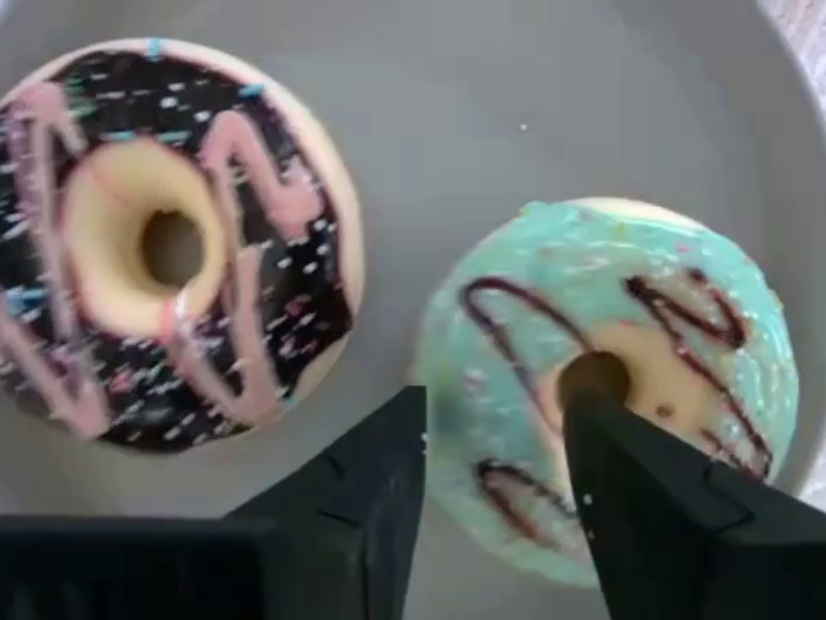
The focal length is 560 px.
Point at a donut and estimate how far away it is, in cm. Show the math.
Pixel: (145, 131)
Endpoints: (111, 443), (195, 46)
Size in pixels = √((195 − 111)² + (443 − 46)²) = 406 px
Actual size ≈ 7.6 cm
Depth = focal length × actual size ÷ size in pixels = 560 × 7.6 ÷ 406 = 10.5 cm
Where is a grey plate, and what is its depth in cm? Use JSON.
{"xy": [651, 86], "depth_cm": 12.9}
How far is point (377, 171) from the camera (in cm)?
13.1
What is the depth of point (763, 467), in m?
0.113
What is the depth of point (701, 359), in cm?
10.9
